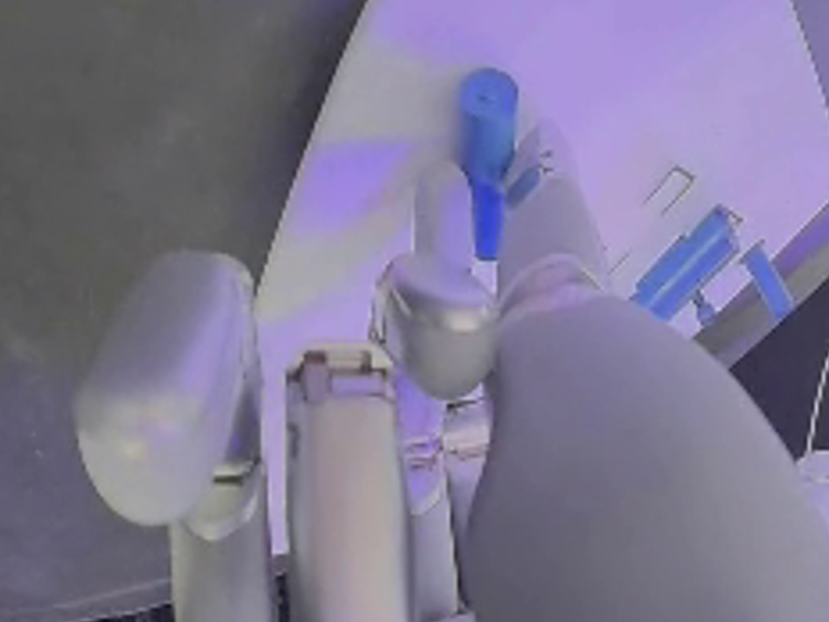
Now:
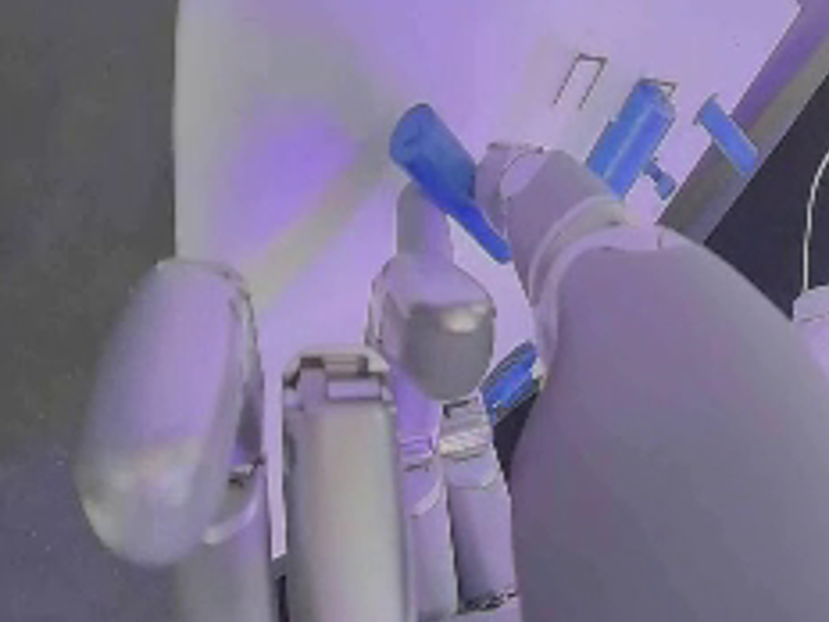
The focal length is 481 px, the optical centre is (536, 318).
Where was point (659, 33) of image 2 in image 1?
[735, 168]
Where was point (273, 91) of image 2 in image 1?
[434, 94]
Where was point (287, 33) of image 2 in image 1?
[464, 49]
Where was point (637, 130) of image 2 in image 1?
[704, 251]
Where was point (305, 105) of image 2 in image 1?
[454, 120]
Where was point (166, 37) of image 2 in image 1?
[362, 1]
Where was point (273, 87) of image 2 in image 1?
[435, 91]
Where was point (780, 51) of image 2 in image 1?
[824, 216]
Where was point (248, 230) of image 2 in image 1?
[364, 215]
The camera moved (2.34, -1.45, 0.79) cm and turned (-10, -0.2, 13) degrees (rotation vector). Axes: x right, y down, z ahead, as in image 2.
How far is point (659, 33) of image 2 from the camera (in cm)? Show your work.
Same point in image 1: (735, 168)
Lens distortion: too large to triangulate
Depth ≈ 19.5 cm
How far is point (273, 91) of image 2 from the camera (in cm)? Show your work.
Same point in image 1: (434, 94)
Lens distortion: too large to triangulate
Depth ≈ 9.4 cm
